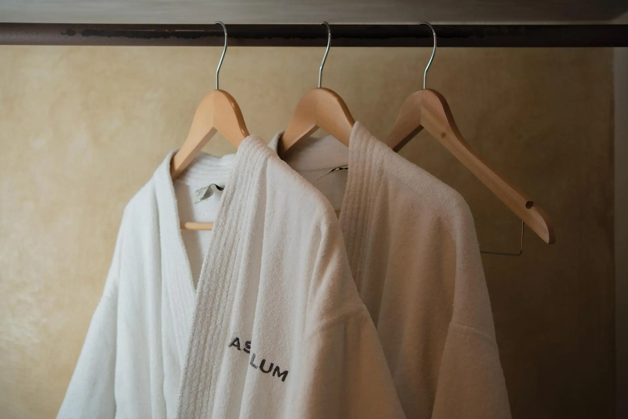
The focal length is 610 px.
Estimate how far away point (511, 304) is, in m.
1.004
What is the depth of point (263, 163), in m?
0.703
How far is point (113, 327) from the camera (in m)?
0.887
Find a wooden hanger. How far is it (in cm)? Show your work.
Position in the image: (453, 141)
Endpoints: (408, 97), (553, 242)
Apparent span = sqrt((553 - 408)**2 + (242 - 97)**2) = 205 px
Actual span ~ 23.5 cm
Depth = focal length * actual span / apparent span = 610 * 23.5 / 205 = 69.9 cm
